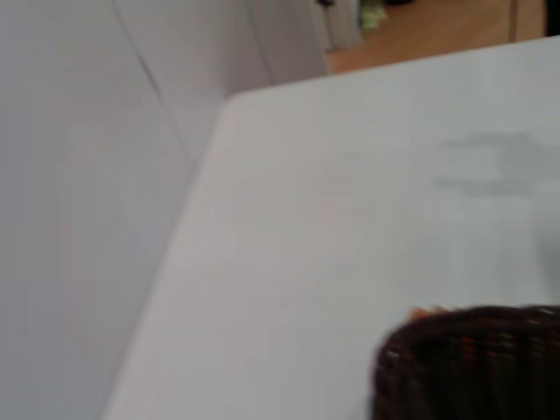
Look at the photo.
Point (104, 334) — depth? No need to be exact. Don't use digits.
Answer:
four hundred forty-nine millimetres
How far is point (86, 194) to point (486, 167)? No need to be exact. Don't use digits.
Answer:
three hundred sixty-one millimetres
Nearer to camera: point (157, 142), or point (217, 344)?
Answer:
point (217, 344)
